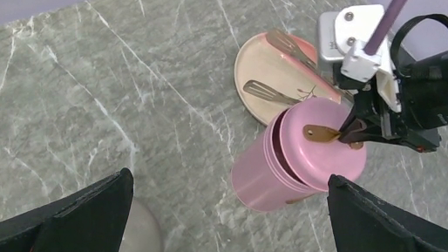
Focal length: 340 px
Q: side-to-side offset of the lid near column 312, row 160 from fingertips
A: right: 3.0 inches
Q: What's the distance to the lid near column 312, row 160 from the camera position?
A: 14.0 inches
